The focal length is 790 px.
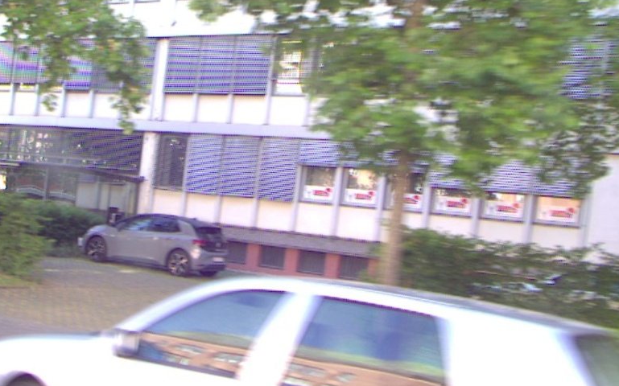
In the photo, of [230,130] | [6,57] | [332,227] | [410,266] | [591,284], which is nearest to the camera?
[410,266]

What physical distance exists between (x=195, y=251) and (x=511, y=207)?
9083 mm

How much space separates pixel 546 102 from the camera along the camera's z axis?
8.67m

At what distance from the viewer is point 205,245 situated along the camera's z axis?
20.9 meters

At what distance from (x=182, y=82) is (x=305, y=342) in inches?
986

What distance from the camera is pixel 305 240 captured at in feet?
83.9

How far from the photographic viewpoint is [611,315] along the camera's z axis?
15.3 meters

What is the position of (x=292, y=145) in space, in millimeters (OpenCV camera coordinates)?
(-621, -1445, 25998)

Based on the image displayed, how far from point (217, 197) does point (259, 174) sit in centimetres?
180

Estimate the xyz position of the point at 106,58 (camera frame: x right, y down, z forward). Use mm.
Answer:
(-3274, -2077, 12666)

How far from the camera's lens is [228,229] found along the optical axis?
26.9 m

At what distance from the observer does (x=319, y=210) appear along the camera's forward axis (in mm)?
25615

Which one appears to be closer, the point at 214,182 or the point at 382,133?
the point at 382,133

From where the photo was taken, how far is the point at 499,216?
23214mm

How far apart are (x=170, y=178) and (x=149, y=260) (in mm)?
8778

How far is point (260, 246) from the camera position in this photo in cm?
2658

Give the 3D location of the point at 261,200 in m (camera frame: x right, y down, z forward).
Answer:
(-1.67, 0.26, 26.55)

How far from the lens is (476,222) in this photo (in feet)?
76.5

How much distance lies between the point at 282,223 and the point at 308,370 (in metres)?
22.2

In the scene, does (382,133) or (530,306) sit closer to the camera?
(382,133)

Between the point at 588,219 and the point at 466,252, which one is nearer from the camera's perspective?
the point at 466,252

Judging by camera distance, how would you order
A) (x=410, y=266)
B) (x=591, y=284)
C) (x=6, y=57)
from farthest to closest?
(x=6, y=57), (x=591, y=284), (x=410, y=266)

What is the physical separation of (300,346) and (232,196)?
76.8 feet
